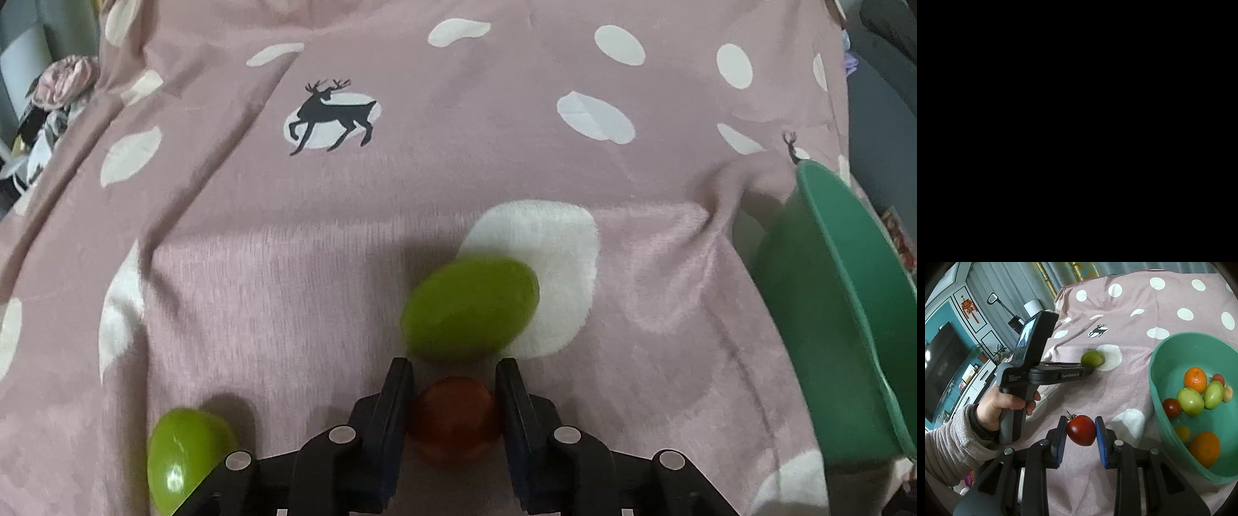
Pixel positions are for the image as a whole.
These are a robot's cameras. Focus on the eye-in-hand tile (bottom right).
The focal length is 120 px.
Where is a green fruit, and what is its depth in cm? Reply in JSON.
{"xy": [1093, 359], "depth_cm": 24.7}
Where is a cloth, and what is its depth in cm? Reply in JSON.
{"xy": [1120, 320], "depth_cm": 37.4}
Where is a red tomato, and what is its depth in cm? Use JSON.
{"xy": [1081, 430], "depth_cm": 10.3}
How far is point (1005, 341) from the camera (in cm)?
198.0
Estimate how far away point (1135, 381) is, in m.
0.179
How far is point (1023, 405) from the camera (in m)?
0.160
